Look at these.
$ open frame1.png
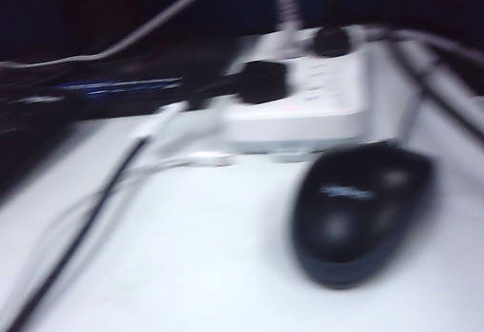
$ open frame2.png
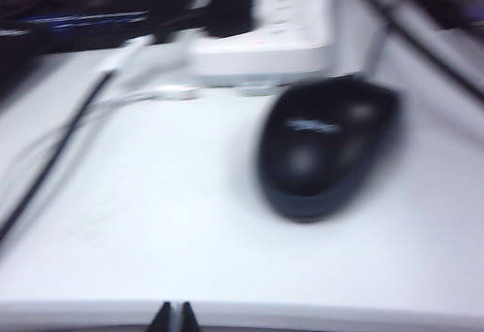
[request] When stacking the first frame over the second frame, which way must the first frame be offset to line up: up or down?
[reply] Up.
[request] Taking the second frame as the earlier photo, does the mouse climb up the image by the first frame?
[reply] No.
